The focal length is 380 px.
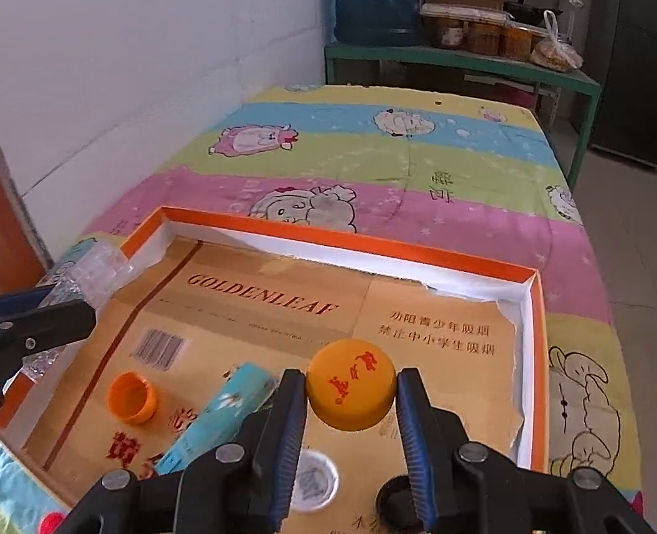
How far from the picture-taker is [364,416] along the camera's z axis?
0.112 m

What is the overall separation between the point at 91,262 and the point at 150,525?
0.140 metres

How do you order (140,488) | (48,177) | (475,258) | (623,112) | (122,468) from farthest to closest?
(623,112) > (48,177) > (475,258) > (122,468) > (140,488)

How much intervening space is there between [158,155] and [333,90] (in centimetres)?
34.0

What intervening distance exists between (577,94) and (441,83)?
1005mm

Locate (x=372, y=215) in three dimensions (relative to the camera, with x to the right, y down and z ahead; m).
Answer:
(0.038, -0.045, 0.331)

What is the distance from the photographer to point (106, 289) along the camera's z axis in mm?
161

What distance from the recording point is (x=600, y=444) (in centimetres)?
16.1

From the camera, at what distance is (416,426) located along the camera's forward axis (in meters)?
0.084

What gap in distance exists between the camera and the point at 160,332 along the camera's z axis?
0.772ft

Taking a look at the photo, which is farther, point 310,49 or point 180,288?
point 310,49

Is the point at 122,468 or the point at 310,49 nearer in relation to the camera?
the point at 122,468

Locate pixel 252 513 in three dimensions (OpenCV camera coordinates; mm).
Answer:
(-15, 46, 60)

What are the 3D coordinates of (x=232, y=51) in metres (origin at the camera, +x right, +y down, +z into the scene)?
(-0.168, -0.366, 0.564)

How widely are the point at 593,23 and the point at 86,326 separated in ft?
7.810

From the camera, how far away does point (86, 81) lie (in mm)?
312

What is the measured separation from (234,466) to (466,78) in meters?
1.915

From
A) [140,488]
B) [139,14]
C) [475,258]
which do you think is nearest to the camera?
[140,488]

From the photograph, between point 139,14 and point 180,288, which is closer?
point 180,288

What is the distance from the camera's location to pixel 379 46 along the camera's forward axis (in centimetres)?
96.6

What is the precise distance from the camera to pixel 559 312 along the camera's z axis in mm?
239

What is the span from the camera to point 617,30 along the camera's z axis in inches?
46.95

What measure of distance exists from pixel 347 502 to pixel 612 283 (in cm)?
118.8
